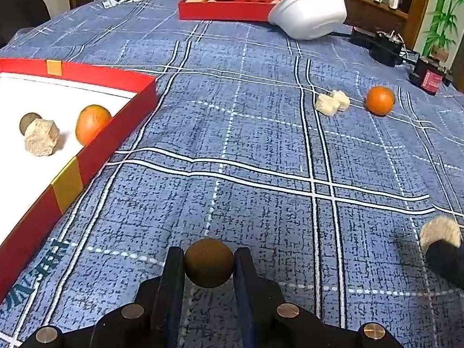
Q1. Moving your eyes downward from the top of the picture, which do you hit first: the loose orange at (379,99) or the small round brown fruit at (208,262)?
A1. The loose orange

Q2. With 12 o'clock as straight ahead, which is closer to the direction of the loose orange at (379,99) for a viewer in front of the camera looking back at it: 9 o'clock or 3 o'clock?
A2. 9 o'clock

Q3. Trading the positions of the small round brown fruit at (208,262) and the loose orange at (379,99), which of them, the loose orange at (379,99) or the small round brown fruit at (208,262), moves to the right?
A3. The small round brown fruit

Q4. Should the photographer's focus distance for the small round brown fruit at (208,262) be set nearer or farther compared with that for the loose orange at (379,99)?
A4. Nearer

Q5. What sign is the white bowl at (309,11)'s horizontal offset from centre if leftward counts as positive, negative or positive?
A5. Negative

